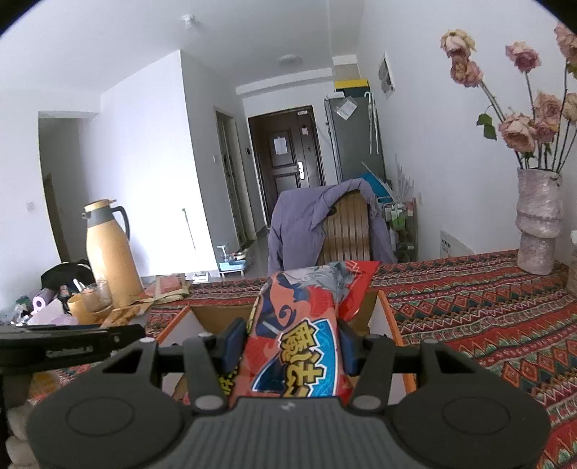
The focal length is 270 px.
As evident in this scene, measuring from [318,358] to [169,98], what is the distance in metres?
3.176

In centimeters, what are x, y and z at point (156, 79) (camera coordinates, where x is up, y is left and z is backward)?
(205.8, 151.2, -225.8)

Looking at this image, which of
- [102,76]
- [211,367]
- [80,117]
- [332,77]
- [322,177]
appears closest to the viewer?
[211,367]

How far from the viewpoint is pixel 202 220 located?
9.105 ft

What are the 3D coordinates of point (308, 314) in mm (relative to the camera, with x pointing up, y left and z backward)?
(-25, -9, -124)

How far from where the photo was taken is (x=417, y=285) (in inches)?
20.38

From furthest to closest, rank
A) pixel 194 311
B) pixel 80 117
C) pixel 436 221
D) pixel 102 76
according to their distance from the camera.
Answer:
pixel 80 117
pixel 102 76
pixel 436 221
pixel 194 311

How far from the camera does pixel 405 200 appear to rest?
2.110 m

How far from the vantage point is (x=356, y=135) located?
2697 mm

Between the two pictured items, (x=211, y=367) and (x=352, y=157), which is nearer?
(x=211, y=367)

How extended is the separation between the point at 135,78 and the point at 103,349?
3.538 metres

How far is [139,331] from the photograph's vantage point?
6.76 inches

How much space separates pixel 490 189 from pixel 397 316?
771mm

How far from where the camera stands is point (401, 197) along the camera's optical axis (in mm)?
2223

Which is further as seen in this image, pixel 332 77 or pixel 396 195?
pixel 332 77

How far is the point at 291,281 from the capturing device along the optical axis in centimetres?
14.6

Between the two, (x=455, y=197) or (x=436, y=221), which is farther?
(x=436, y=221)

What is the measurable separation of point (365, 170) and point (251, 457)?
310.8 cm

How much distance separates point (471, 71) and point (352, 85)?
111.88 inches

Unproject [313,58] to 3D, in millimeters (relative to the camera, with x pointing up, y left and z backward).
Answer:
(2923, -341, -3054)

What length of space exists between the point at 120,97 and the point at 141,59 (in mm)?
590

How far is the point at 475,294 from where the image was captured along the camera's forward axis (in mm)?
424

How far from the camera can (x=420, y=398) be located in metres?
0.053
